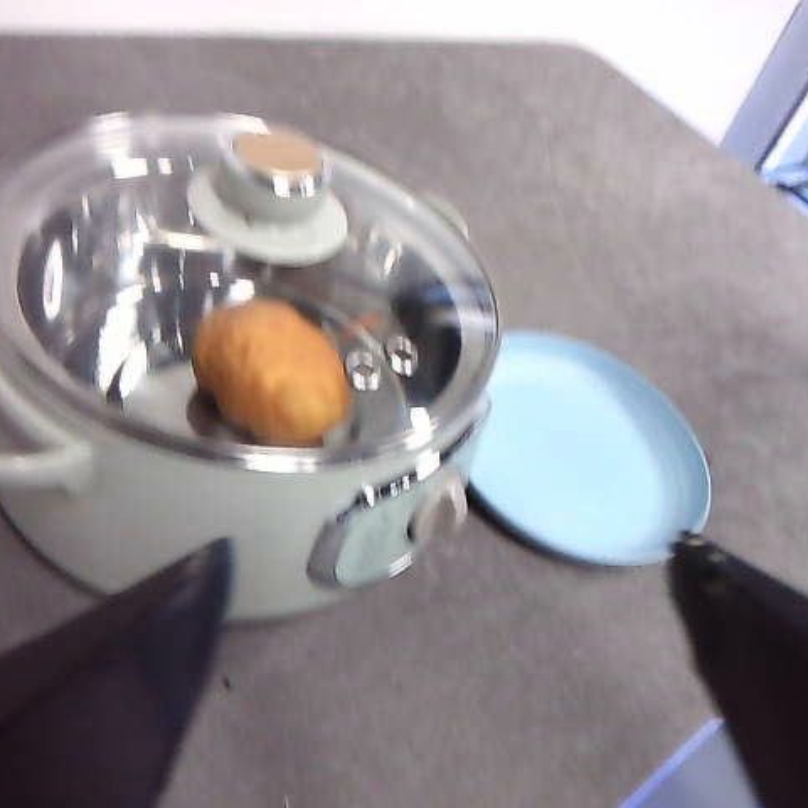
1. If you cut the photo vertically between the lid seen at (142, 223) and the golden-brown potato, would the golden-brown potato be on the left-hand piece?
no
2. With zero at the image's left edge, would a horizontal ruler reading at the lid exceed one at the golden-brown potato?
no
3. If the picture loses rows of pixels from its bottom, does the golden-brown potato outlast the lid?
no
